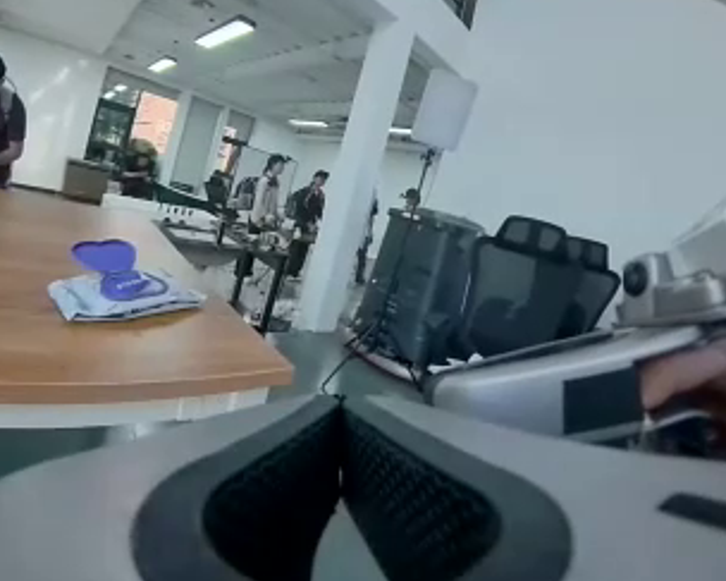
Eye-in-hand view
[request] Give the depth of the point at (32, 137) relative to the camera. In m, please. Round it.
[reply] 3.82 m
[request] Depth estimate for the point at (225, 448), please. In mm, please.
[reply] 78 mm
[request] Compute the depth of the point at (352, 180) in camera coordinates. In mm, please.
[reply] 2454 mm
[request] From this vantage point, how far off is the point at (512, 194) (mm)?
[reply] 2731 mm
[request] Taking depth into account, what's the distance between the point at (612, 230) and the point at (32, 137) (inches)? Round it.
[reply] 283 in
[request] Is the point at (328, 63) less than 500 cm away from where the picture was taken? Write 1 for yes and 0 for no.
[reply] 1
